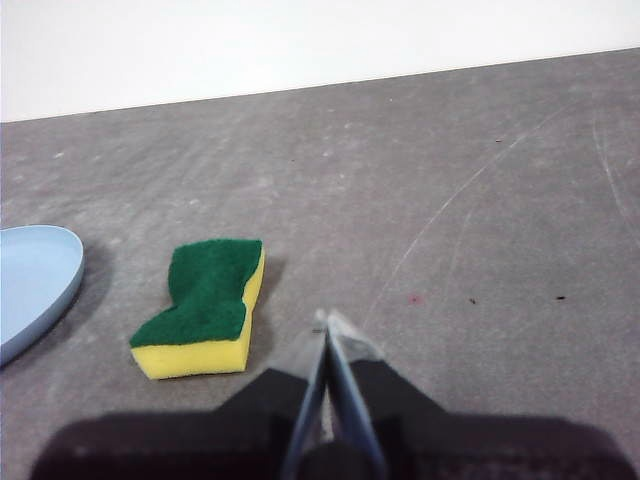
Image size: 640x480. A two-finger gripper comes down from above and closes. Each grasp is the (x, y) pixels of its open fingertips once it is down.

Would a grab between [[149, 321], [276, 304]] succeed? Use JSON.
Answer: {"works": true}

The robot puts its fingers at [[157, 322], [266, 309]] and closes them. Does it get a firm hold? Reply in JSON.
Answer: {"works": true}

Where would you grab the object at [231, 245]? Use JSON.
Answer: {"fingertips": [[164, 288], [277, 285]]}

